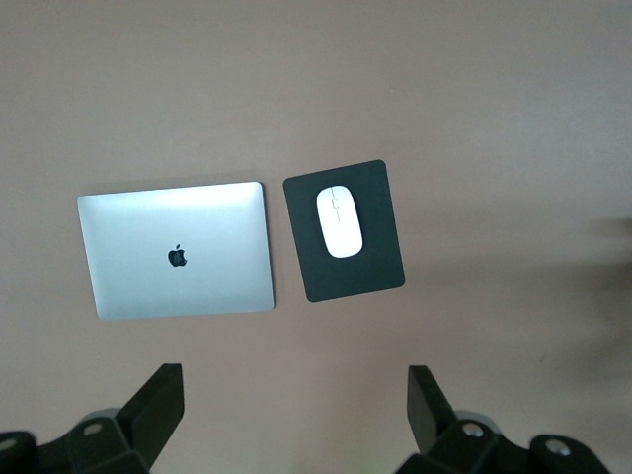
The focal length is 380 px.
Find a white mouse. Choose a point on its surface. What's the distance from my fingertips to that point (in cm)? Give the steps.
Where the fingertips would meet: at (295, 385), depth ≈ 16.4 cm
White mouse: at (334, 201), depth ≈ 59.0 cm
Forward = object depth - fingertip depth = 59.0 - 16.4 = 42.6 cm
Right of the fingertips ≈ 3.4 cm
Down from the fingertips ≈ -12.3 cm
Straight-line distance = √(forward² + right² + down²) = √(42.6² + 3.4² + (-12.3)²) = 44.5 cm
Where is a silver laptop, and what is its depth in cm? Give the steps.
Position in the image: (172, 252)
Edge pixels: (88, 260), (267, 245)
Size in the image = √((267 - 88)² + (260 - 245)²) = 180 px
Physical size ≈ 30.3 cm
Depth = focal length · physical size / size in the image = 380 · 30.3 / 180 = 64.0 cm
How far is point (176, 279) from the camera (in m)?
0.632
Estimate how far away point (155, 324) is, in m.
0.656
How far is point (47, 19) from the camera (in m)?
0.582
